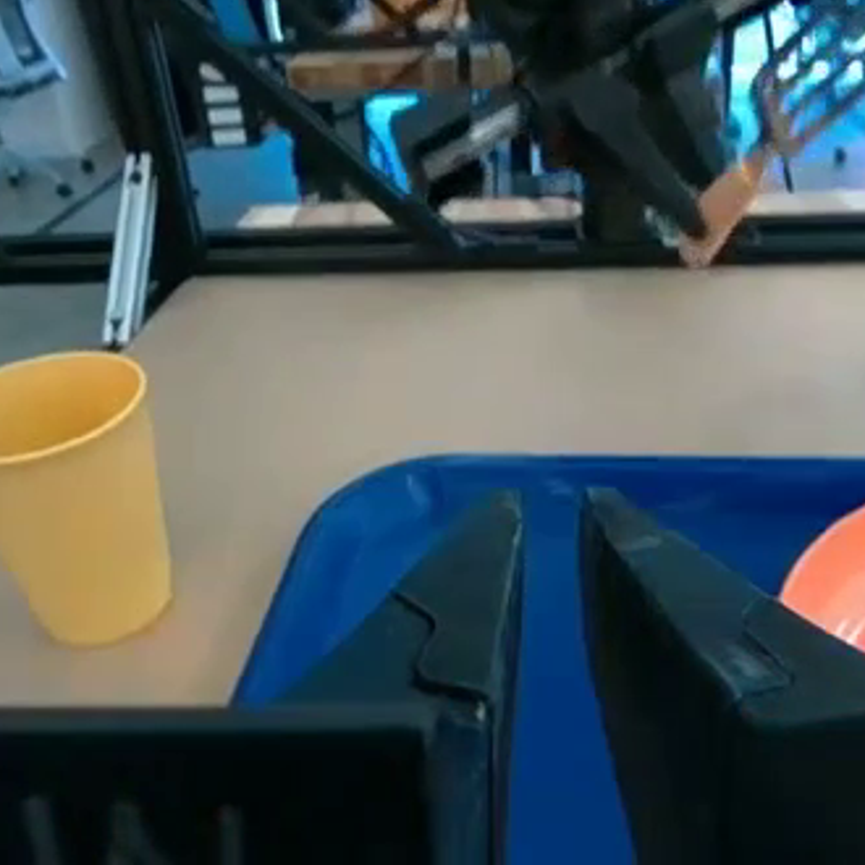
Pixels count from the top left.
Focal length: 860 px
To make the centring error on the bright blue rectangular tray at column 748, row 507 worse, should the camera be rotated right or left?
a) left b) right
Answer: a)
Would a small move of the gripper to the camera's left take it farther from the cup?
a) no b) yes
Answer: a)
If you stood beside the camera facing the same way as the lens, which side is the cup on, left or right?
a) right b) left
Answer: b)
